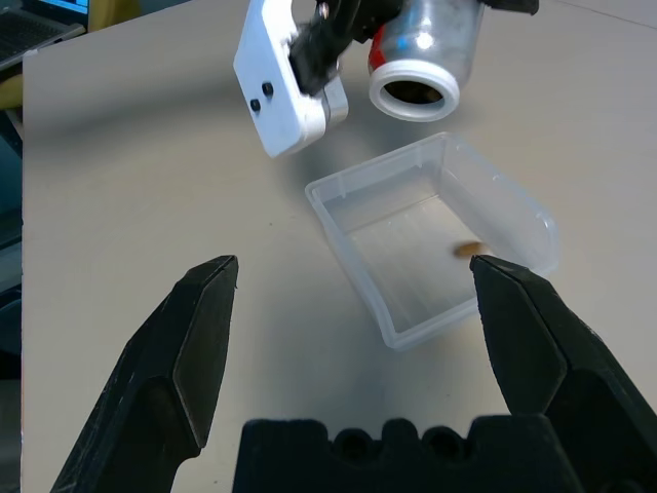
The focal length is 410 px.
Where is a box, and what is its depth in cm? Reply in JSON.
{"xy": [431, 241], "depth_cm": 26.4}
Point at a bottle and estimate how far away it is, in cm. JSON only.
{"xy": [426, 52], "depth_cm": 20.2}
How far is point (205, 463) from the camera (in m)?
0.193
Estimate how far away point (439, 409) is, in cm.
19.6
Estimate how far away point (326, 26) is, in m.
0.185
